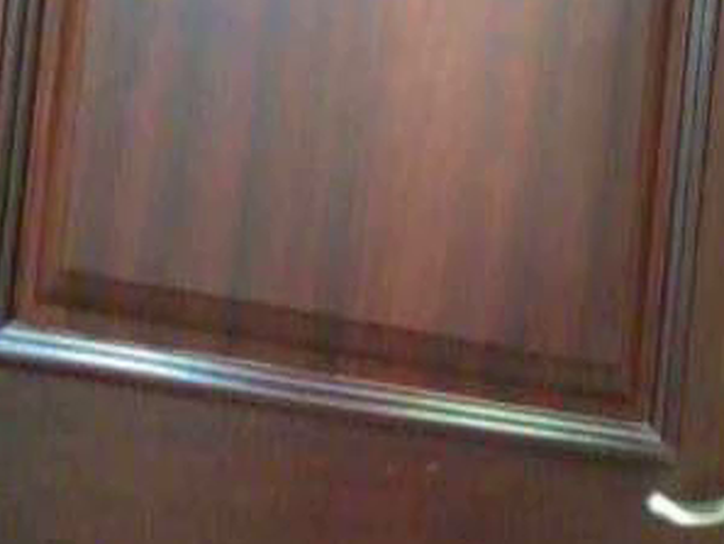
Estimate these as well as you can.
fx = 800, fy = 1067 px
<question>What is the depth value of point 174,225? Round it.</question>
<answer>20 inches</answer>
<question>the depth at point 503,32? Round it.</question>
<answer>21 inches</answer>
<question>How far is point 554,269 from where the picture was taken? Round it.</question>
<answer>20 inches</answer>
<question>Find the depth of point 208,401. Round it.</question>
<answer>20 inches</answer>
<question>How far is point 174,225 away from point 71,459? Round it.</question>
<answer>5 inches</answer>
